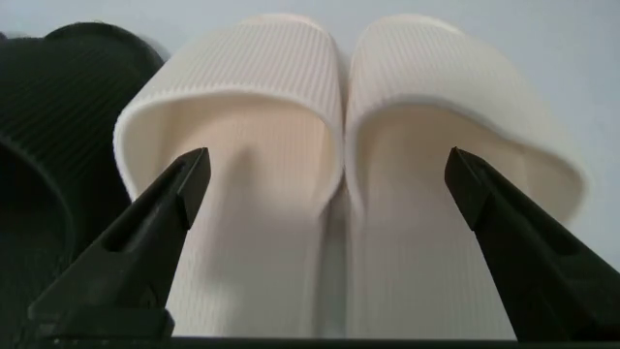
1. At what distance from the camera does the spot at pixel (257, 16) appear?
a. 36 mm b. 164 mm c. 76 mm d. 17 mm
b
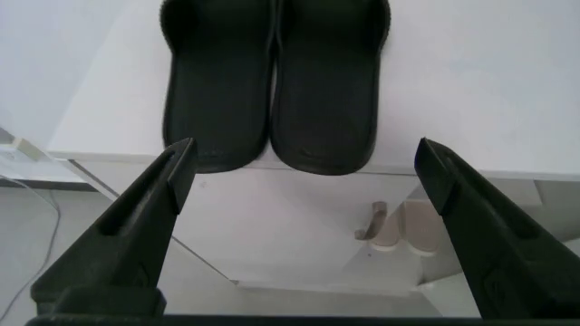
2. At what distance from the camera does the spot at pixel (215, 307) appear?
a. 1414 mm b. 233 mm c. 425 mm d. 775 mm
d
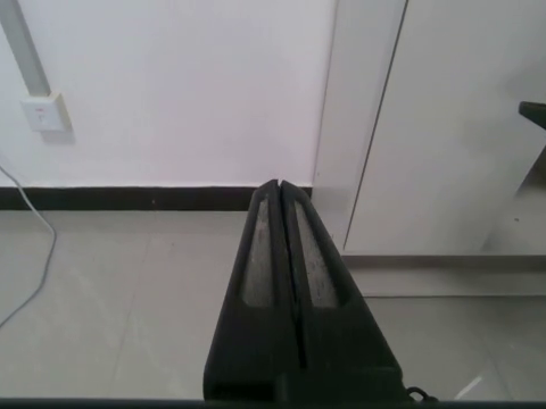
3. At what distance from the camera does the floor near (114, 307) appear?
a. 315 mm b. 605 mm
b
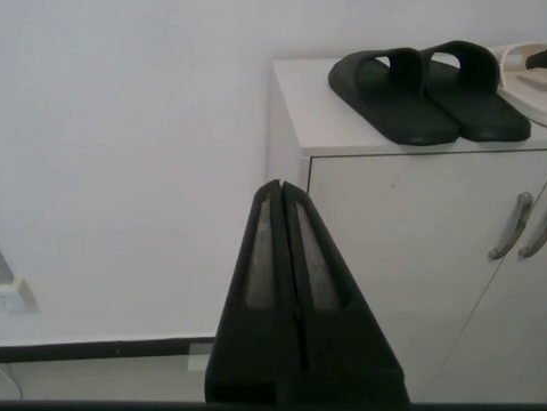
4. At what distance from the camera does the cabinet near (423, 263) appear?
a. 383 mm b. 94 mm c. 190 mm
a
